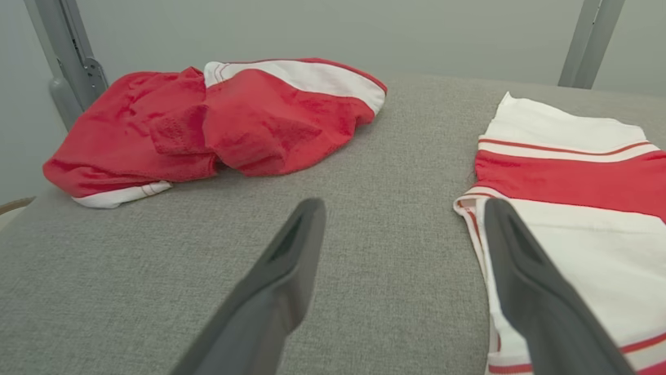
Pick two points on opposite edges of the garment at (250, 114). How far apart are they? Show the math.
True size ≈ 27.7 cm
Edge pixels: (55, 153), (385, 88)
Size in pixels = sqrt((385 - 55)^2 + (153 - 88)^2) = 336 px
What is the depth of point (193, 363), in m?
0.062
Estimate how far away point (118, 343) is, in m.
0.201
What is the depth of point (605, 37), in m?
0.763
